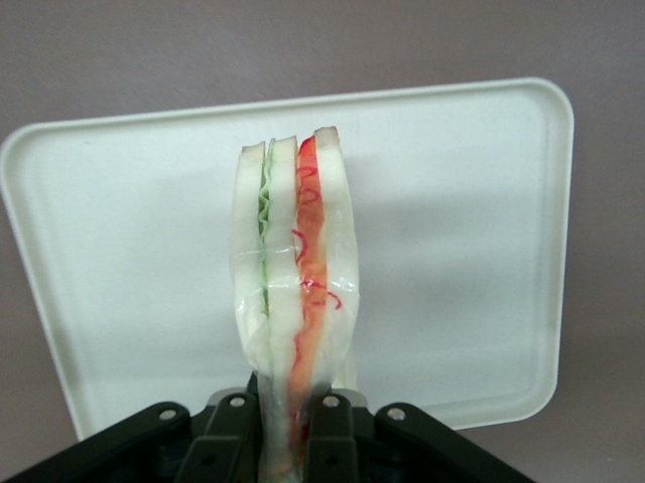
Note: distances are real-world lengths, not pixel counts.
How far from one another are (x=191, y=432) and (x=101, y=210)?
207 millimetres

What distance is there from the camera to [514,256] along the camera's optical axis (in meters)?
0.296

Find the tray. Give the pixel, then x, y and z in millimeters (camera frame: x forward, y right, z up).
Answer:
(463, 252), at (292, 103, -4)

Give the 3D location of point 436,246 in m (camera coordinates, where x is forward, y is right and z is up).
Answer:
(0.289, 0.083, 0.001)

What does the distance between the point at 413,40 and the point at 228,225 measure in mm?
175

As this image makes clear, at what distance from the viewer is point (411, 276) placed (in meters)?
0.293

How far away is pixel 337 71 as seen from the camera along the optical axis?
0.840ft

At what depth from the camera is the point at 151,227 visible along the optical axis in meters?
0.270

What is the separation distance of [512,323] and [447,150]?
0.149m

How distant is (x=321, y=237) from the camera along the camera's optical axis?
5.56 inches

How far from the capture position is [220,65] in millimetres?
250

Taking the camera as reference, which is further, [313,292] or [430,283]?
[430,283]

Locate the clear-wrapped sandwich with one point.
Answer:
(296,272)

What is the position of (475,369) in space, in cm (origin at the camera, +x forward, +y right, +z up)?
(31.8, 12.3, -10.1)

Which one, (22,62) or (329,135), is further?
(22,62)

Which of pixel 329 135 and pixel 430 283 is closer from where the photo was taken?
pixel 329 135

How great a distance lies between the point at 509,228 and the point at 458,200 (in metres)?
0.047

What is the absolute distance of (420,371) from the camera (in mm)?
314

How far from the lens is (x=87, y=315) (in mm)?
282
